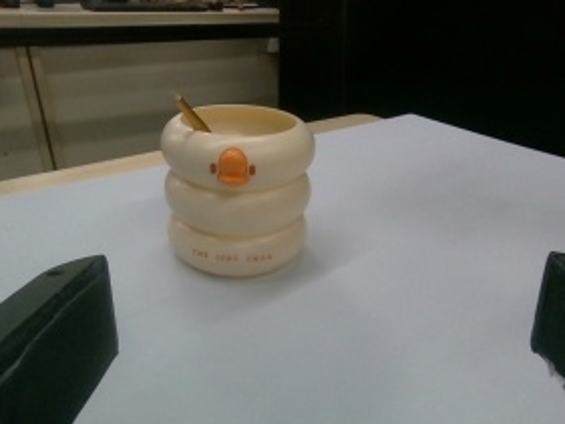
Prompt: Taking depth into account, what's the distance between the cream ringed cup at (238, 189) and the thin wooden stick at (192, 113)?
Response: The distance of the cream ringed cup from the thin wooden stick is about 0.052 metres.

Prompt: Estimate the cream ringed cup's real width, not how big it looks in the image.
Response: Width-wise, the cream ringed cup comes in at 0.096 metres.

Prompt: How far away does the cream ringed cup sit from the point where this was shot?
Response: Along the camera's viewing axis, the cream ringed cup is 0.264 metres out.

